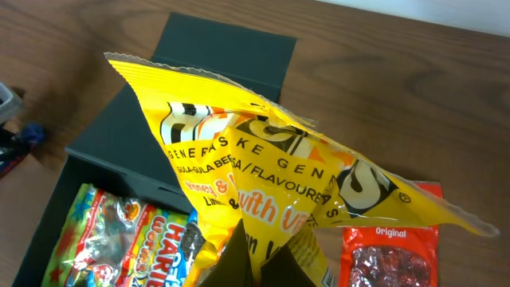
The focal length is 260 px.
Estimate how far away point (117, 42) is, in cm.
40.4
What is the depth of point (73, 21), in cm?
42.3
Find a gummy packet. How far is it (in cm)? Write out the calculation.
Position in the image: (388, 258)
Edges: (341, 256), (436, 256)
Apparent size = 436 - 341 = 95 px
Physical size ~ 9.6 cm
Depth = focal length * physical size / apparent size = 260 * 9.6 / 95 = 26.3 cm
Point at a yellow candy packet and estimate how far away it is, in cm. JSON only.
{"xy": [266, 174], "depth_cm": 8.5}
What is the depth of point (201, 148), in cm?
10.5
